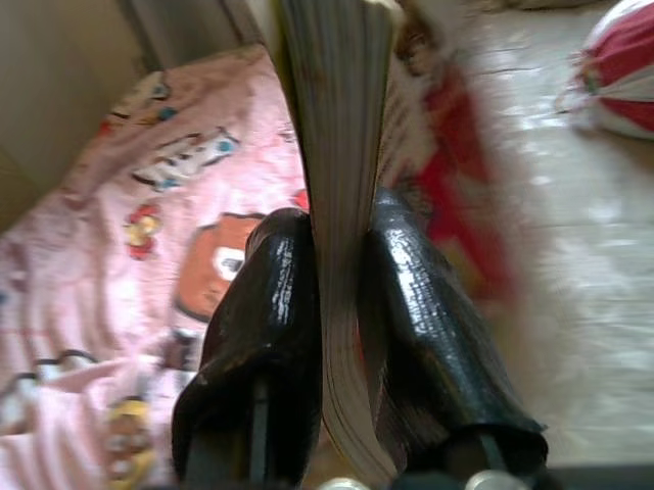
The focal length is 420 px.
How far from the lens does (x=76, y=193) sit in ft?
2.632

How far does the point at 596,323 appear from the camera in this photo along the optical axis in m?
0.415

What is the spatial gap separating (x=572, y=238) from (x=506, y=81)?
42.0cm

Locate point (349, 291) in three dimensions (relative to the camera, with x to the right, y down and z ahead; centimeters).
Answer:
(0.5, 1.0, 8.3)

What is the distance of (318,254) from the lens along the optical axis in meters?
0.075

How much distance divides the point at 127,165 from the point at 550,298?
787mm

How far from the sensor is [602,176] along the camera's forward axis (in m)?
0.553

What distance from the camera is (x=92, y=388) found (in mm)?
409

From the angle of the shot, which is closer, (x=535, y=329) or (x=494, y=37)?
(x=535, y=329)

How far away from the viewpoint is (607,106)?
22.77 inches

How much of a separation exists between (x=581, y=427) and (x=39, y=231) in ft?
2.801

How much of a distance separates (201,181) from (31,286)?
31.0 cm

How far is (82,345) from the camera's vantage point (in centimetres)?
51.7

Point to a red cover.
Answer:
(337,152)

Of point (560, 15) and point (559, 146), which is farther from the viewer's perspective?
point (560, 15)

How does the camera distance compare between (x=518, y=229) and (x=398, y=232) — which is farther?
(x=518, y=229)

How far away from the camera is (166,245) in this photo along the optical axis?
2.083 feet

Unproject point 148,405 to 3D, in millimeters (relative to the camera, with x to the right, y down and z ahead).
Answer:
(-158, 150, 370)
